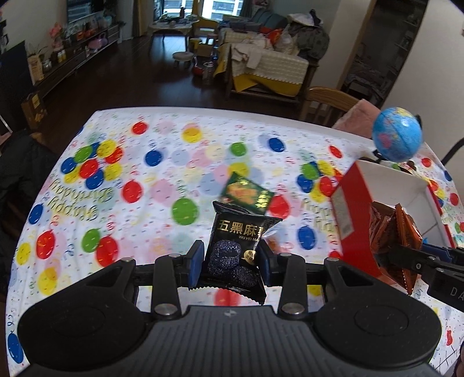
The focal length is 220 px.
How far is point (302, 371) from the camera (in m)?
0.036
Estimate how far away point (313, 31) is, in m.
1.456
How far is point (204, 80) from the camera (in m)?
2.143
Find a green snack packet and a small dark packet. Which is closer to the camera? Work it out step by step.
Green snack packet: at (240, 191), depth ≈ 36.9 cm
Small dark packet: at (229, 267), depth ≈ 13.3 cm
Comparison: 13.3 < 36.9
Closer: small dark packet
